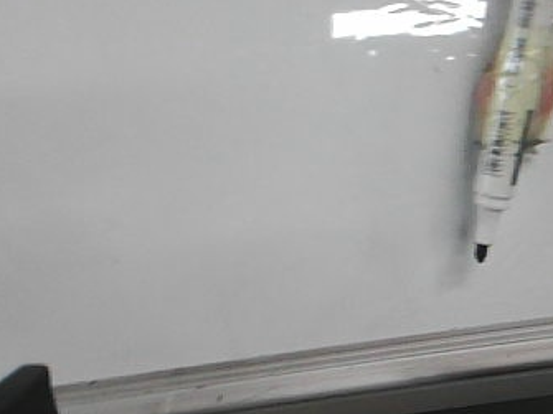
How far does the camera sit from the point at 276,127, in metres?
0.307 m
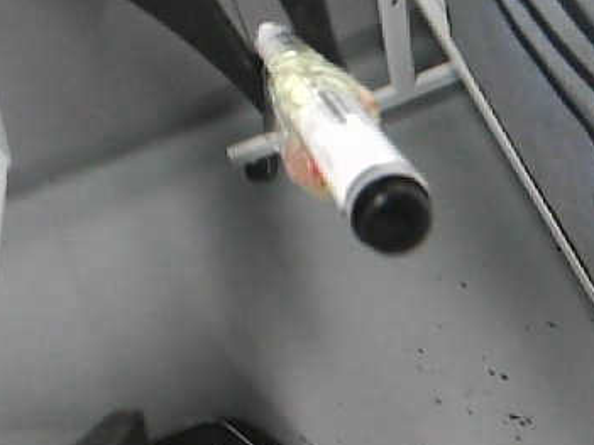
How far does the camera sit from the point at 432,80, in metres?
1.219 m
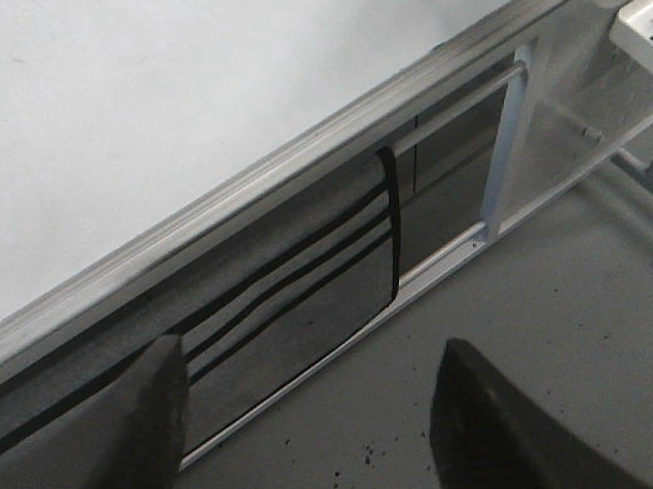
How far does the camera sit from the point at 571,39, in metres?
0.516 m
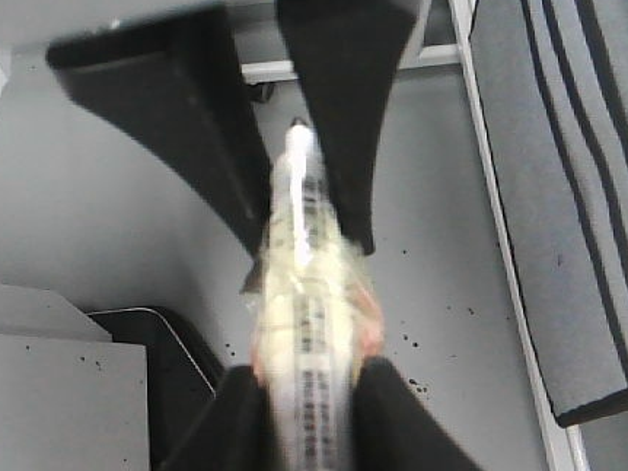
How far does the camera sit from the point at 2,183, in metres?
1.137 m
